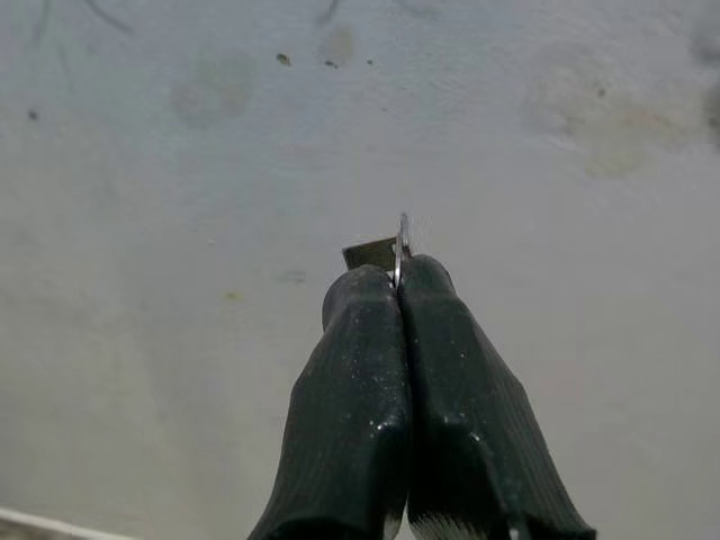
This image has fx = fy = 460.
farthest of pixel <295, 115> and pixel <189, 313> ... Pixel <189, 313>.
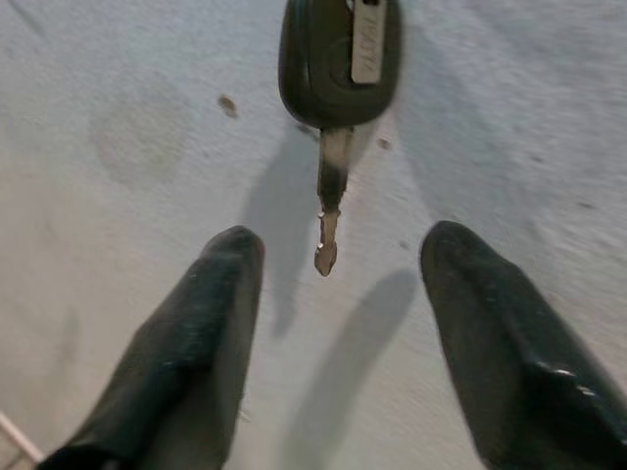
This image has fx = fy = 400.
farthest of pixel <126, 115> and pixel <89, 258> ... Pixel <89, 258>.
